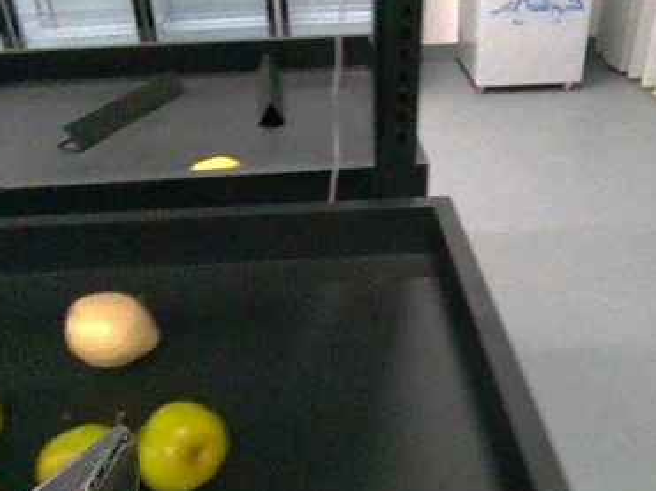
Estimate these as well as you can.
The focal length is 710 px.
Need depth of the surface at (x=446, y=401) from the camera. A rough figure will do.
Approx. 70 cm.
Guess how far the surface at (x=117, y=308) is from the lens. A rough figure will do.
Approx. 76 cm.
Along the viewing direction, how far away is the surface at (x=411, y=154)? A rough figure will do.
Approx. 93 cm.
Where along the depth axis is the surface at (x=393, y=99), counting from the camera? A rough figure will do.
Approx. 90 cm.
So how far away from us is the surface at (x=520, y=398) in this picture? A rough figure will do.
Approx. 62 cm.
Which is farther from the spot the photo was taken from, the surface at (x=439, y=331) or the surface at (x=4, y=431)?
The surface at (x=439, y=331).
